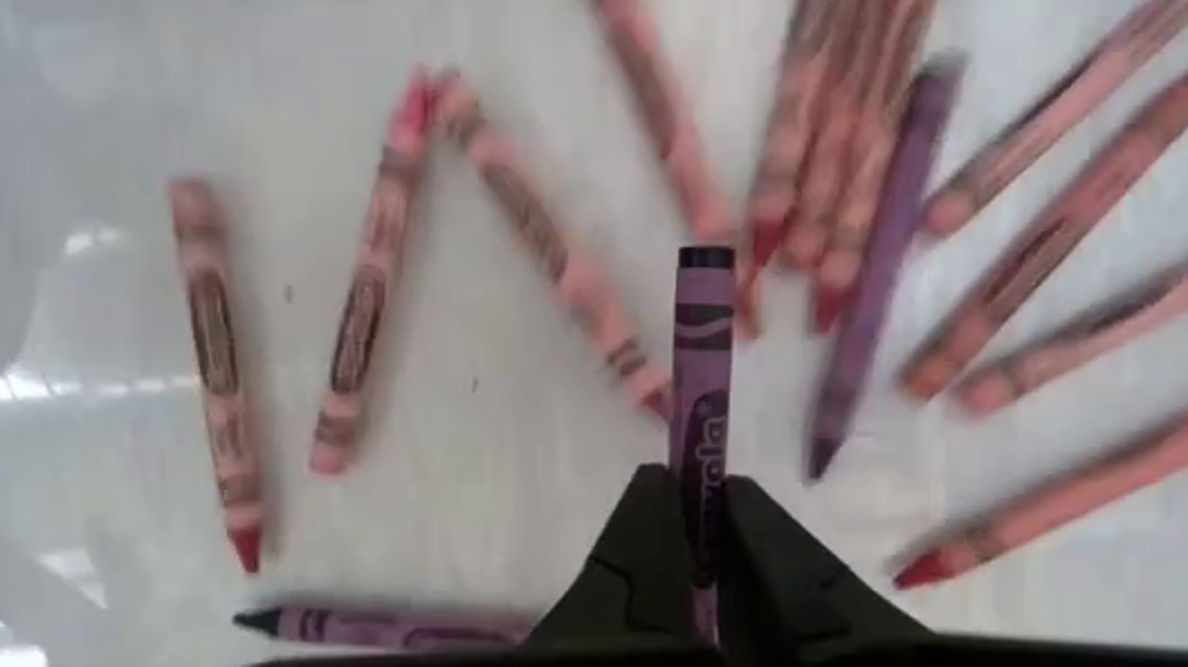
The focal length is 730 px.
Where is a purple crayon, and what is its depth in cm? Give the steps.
Location: (933, 90)
Endpoints: (816, 477), (945, 61)
Span in pixels = √((945 − 816)² + (477 − 61)²) = 436 px
Real span ≈ 9.3 cm
Depth = focal length × real span / span in pixels = 730 × 9.3 / 436 = 15.6 cm
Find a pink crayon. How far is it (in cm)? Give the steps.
Location: (394, 189)
Endpoints: (327, 475), (423, 73)
Span in pixels = √((423 − 327)² + (475 − 73)²) = 413 px
Real span ≈ 9.3 cm
Depth = focal length × real span / span in pixels = 730 × 9.3 / 413 = 16.4 cm
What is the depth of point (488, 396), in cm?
16.7
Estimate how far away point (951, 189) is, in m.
0.154
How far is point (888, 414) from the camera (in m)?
0.162
